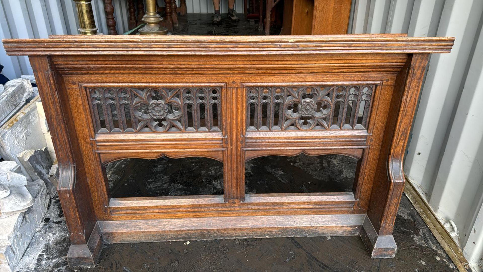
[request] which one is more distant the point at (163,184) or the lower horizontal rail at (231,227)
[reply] The point at (163,184) is further away.
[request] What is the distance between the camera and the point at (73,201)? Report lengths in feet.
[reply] Somewhere near 4.8 ft.
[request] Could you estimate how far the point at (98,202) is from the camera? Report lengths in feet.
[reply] About 5.2 ft.
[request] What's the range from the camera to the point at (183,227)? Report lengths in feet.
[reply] 5.4 ft or so.
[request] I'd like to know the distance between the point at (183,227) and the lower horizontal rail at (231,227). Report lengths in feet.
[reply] Straight line: 0.6 ft.
